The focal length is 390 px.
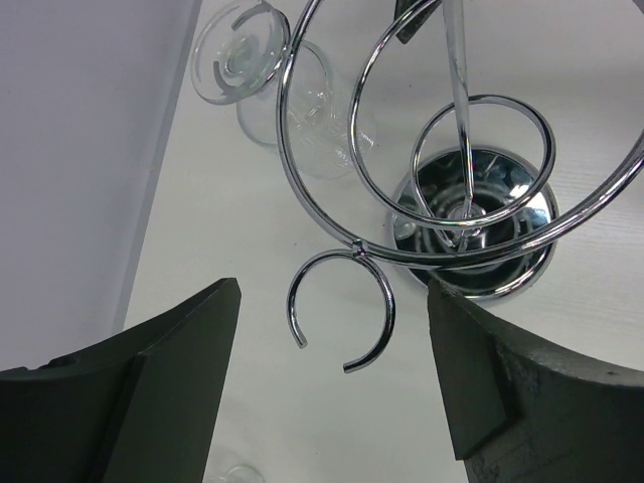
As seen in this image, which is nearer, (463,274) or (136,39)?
(463,274)

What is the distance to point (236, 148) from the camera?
47.3cm

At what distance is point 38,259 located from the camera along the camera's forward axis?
1.414 ft

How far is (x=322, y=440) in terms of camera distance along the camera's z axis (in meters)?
0.380

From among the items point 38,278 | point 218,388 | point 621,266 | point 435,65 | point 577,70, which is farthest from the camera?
point 38,278

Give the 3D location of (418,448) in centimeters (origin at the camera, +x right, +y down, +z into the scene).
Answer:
(8.1, 18.3, 34.7)

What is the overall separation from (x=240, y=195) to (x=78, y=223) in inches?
7.85

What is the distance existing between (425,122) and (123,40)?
15.12 inches

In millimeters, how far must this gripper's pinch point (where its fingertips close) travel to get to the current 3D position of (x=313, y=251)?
266

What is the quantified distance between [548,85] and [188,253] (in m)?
0.419

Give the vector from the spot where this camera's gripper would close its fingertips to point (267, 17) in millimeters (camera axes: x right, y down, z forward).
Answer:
(-31, -130, 43)

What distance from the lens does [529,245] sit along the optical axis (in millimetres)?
126

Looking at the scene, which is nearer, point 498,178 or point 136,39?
point 498,178

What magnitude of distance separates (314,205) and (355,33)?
0.350 m

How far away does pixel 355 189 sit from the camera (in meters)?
0.407

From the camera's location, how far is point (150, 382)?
0.266 feet

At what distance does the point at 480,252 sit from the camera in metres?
0.132

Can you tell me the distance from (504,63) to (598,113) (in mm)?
94

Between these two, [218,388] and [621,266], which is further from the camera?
[621,266]

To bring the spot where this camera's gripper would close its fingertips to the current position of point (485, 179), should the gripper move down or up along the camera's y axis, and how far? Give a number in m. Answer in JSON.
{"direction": "up", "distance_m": 0.075}

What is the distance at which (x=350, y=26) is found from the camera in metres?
0.439

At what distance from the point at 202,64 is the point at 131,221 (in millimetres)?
390

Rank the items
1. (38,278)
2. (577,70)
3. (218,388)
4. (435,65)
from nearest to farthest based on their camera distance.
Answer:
(218,388) < (577,70) < (435,65) < (38,278)

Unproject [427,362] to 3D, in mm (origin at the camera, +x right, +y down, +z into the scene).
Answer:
(91, 109, 355)

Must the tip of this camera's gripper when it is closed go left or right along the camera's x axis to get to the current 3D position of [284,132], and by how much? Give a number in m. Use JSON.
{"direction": "left", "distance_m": 0.020}

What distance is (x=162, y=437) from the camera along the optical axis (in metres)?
0.087

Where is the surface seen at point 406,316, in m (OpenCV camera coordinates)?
(0.074, 0.070, 0.369)
